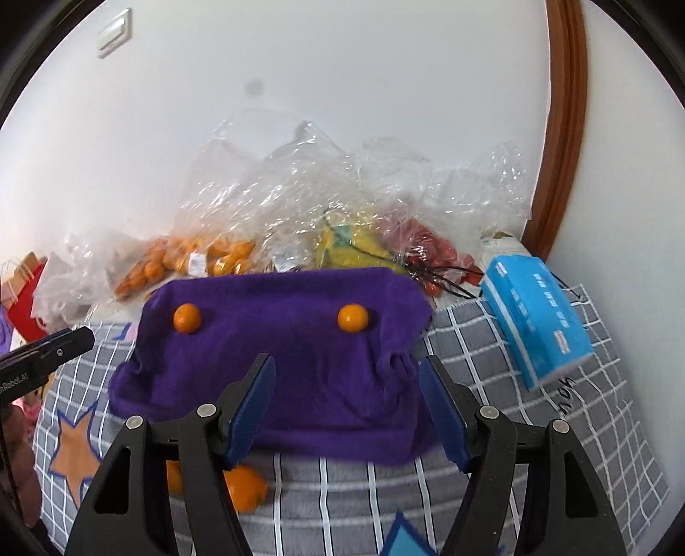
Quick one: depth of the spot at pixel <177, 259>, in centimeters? Estimated at 40.1cm.
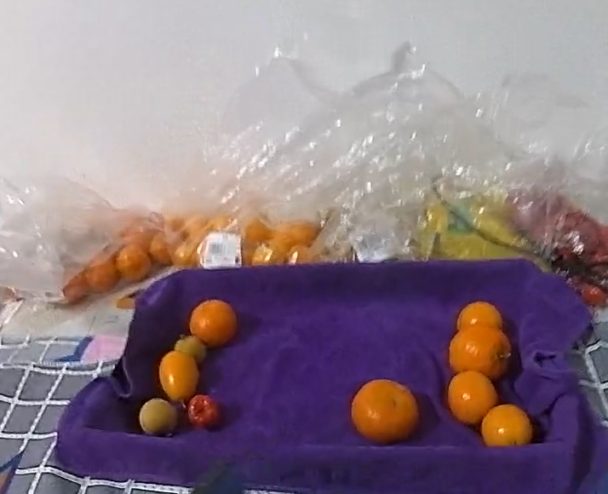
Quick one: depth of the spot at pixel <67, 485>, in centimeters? Estimated at 32.8cm.
